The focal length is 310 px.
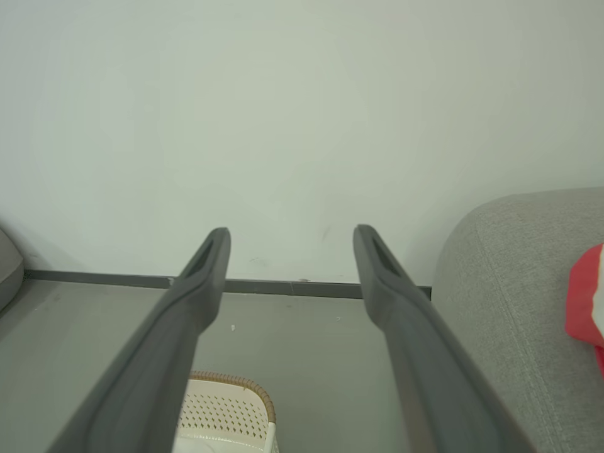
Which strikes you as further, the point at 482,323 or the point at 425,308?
the point at 482,323

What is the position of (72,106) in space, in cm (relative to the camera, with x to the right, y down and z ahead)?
(-47.2, -24.9, 59.0)

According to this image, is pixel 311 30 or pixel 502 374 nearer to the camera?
pixel 502 374

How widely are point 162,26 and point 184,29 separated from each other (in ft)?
0.133

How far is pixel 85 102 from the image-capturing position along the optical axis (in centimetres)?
57.9

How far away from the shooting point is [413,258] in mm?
643

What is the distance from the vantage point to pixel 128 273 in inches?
34.71

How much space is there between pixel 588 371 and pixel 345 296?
0.541m

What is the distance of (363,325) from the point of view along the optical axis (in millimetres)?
680

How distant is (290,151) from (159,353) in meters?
0.517

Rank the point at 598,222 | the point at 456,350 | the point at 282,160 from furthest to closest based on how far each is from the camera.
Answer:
1. the point at 282,160
2. the point at 598,222
3. the point at 456,350

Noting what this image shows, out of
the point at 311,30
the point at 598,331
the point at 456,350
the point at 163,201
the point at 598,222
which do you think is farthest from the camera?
the point at 163,201

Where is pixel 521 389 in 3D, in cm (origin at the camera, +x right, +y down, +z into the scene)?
(16.3, 12.1, 23.9)

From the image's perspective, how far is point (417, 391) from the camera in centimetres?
6.7

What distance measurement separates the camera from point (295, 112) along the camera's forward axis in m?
0.514

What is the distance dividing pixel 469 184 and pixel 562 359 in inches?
13.82

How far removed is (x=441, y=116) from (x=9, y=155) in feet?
3.201

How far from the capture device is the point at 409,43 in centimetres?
42.7

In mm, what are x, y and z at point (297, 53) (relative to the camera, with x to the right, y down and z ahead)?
(-6, -260, 462)

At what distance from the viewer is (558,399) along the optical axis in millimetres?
215

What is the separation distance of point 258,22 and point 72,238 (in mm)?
800

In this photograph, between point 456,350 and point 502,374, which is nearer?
point 456,350

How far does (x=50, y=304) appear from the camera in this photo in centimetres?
89.6
